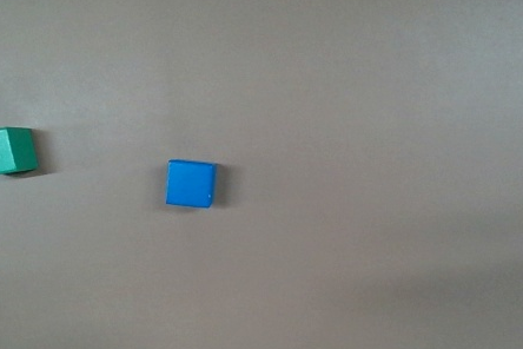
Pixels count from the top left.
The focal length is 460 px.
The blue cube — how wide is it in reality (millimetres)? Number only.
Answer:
54
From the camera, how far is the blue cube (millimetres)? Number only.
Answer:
511
